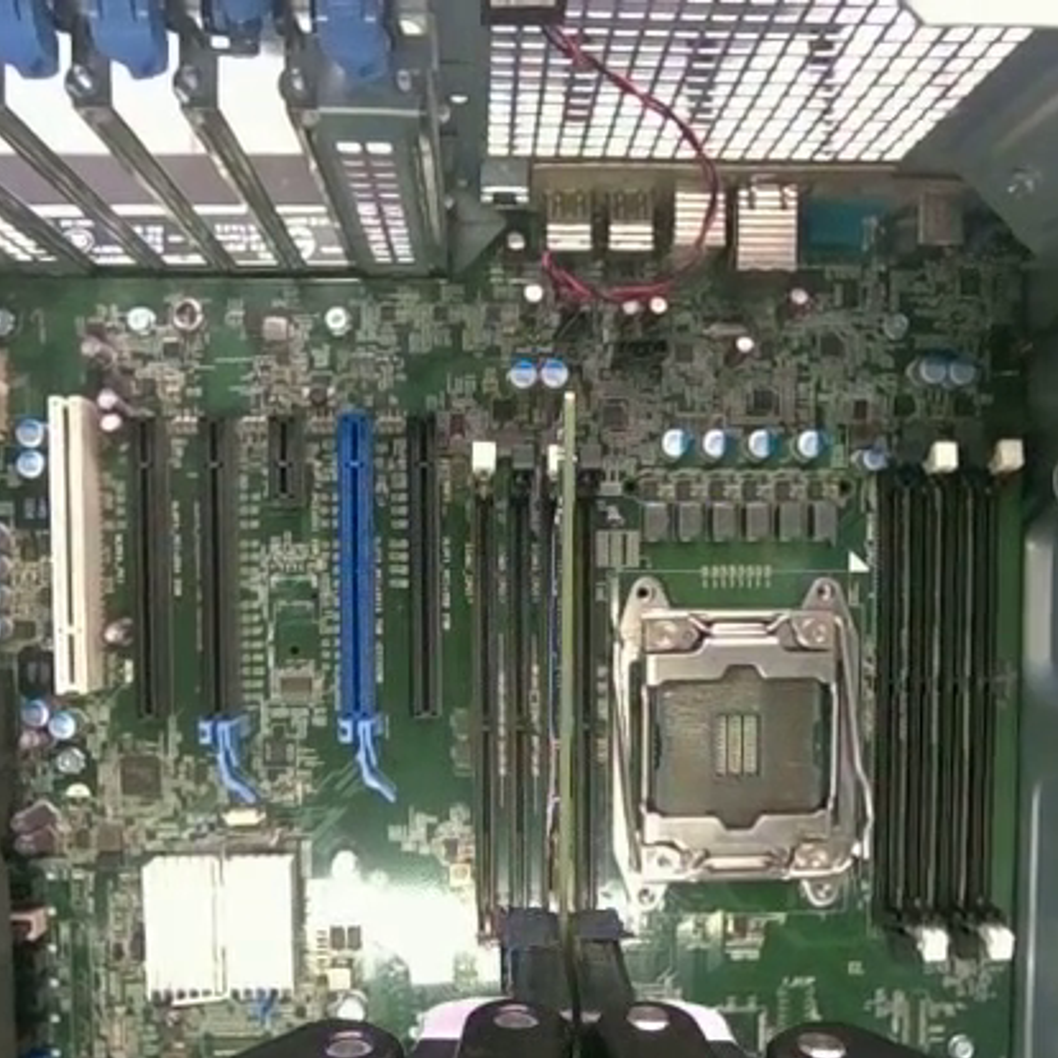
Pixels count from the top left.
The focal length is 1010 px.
Prompt: Is the CPU socket's width bigger than 3 cm? True or false?
Response: true

Prompt: The CPU socket is how far from the camera? Tell me briefly.
Response: That's 31.0 cm.

Prompt: Depth estimate for the motherboard, please. Tell me briefly.
Response: 30.5 cm, roughly.

